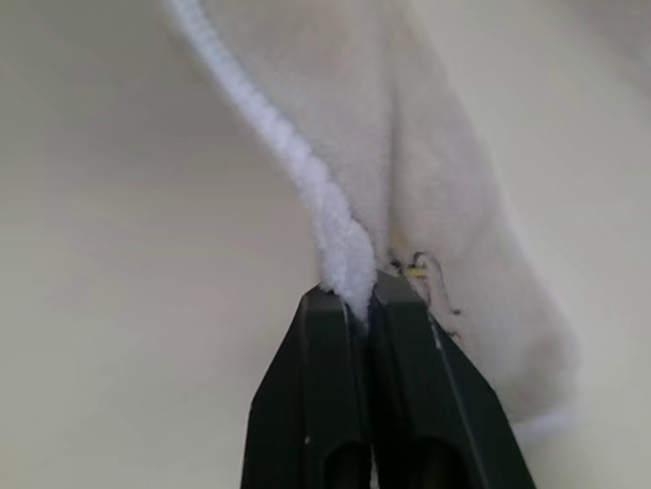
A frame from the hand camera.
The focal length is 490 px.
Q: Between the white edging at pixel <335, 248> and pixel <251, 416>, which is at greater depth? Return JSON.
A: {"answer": "white edging at pixel <335, 248>"}
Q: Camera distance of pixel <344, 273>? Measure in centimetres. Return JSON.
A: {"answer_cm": 8.5}
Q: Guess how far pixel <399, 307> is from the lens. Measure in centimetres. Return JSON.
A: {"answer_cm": 7.4}
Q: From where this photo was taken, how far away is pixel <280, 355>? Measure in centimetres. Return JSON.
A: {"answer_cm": 7.1}
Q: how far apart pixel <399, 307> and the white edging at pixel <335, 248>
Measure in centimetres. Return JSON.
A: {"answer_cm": 1.9}
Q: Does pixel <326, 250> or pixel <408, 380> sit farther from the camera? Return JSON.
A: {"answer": "pixel <326, 250>"}
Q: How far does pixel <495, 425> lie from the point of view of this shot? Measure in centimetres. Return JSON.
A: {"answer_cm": 6.2}
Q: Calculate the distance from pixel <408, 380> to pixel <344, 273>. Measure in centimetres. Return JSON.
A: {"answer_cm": 2.6}
